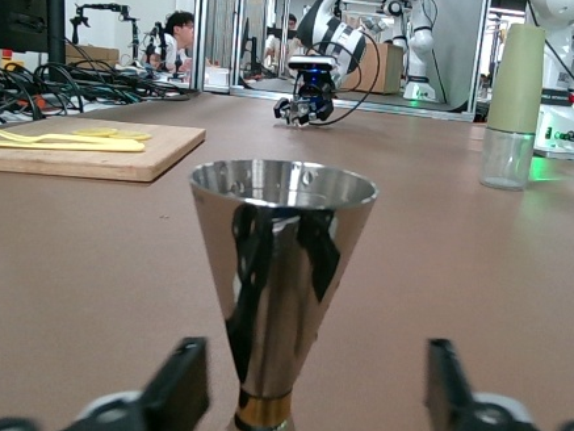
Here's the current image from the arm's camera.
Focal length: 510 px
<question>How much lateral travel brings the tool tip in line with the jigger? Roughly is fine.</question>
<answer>4 mm left.</answer>
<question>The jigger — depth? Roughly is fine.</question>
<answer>~108 mm.</answer>
